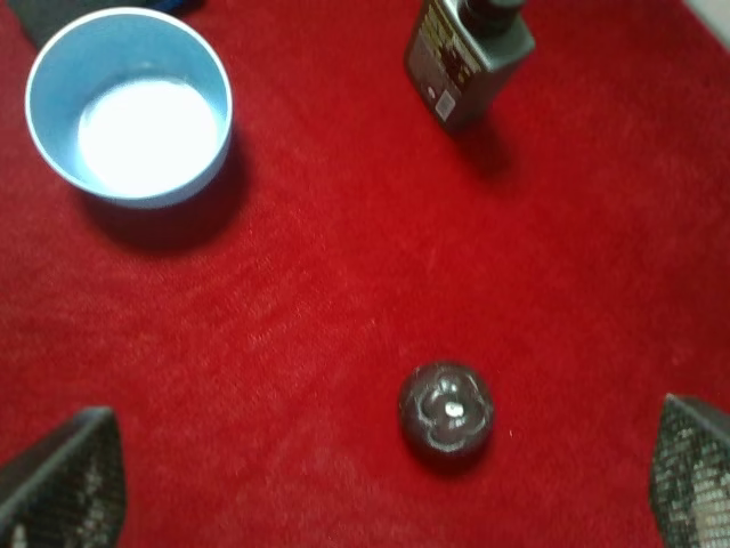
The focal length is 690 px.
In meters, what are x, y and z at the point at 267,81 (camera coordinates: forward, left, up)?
(0.466, 0.067, 0.129)

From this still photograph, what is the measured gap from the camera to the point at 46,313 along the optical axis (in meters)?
0.431

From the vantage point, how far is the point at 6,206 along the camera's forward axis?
1.430 ft

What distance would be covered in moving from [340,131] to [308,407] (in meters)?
0.183

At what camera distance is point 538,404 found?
0.461 m

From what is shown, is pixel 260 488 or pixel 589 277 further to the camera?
pixel 589 277

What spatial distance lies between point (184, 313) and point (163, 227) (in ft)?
0.186

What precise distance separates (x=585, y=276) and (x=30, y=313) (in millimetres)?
359

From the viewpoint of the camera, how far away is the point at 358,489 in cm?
44.1

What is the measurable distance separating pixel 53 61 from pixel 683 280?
0.426 meters

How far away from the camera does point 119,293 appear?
1.437ft

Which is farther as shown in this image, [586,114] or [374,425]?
[586,114]

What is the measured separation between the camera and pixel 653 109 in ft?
1.635

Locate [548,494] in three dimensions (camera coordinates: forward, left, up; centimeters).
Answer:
(45.5, -11.7, -14.3)

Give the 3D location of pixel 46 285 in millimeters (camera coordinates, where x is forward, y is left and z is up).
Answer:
(433, 198, -7)

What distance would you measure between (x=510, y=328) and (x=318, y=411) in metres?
0.138

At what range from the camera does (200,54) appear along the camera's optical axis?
416mm

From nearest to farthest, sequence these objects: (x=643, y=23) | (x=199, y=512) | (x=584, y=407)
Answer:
(x=199, y=512) < (x=584, y=407) < (x=643, y=23)

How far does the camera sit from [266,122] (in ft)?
1.516

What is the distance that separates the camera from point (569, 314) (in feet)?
1.548

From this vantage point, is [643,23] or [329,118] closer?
[329,118]

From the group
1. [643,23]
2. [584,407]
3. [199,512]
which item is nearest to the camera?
[199,512]

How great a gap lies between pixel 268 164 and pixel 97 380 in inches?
6.80
